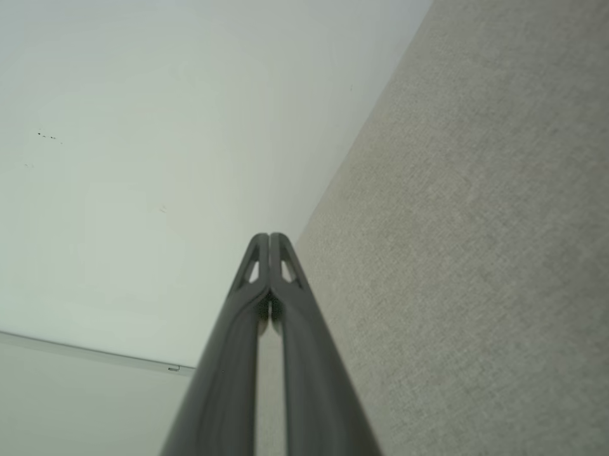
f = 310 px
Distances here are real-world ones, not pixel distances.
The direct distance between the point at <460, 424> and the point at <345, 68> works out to 48.2 centimetres.
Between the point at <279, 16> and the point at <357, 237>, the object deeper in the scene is the point at <279, 16>.
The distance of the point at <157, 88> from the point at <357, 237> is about 39.2 centimetres.
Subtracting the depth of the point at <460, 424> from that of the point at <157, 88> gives 29.4 centimetres.
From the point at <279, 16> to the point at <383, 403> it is 48.4 centimetres.
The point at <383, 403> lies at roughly 21.4 centimetres from the camera.
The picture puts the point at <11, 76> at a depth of 41.0 centimetres.
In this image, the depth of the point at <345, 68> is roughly 49.4 centimetres.
